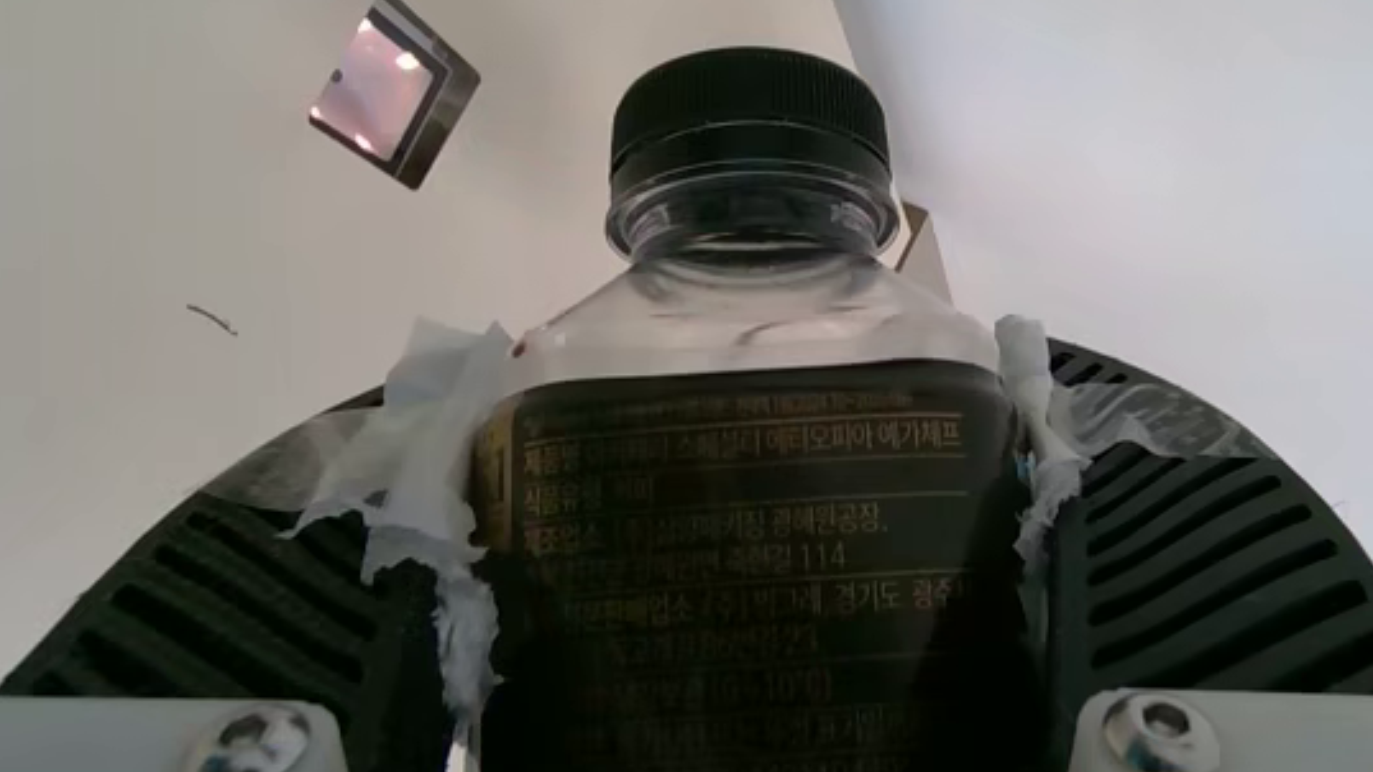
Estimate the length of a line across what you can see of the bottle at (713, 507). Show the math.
Actual size ≈ 5.4 cm
Edges: (474, 504), (1016, 511)
Size in pixels = √((1016 − 474)² + (511 − 504)²) = 542 px
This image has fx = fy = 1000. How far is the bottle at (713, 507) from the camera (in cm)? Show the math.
Distance from the camera = focal length × actual size / size in pixels = 1000 × 5.4 / 542 = 10.0 cm
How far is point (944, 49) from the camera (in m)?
0.69
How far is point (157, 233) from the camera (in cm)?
29.2
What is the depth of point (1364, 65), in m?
0.53
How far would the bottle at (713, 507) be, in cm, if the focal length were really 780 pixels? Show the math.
Distance from the camera = focal length × actual size / size in pixels = 780 × 5.4 / 542 = 7.8 cm
